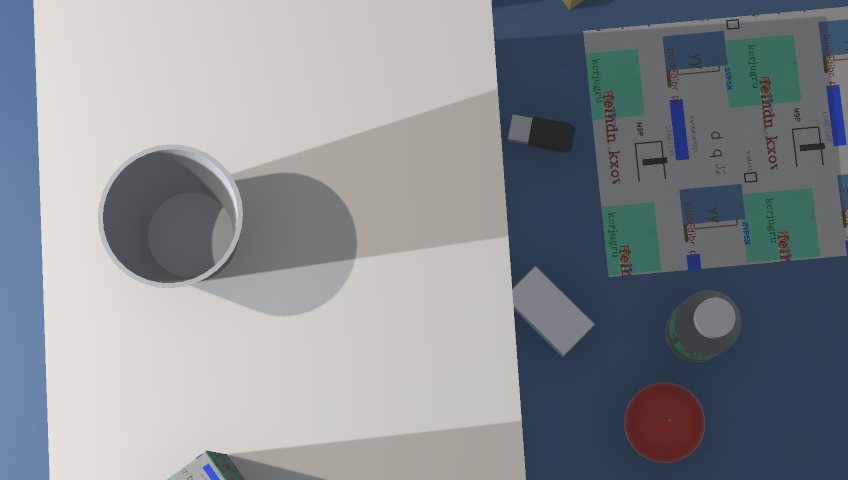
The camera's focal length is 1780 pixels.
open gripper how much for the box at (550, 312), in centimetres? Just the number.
4

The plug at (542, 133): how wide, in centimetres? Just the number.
3

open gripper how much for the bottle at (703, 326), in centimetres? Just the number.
5

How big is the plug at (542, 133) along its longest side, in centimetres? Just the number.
5

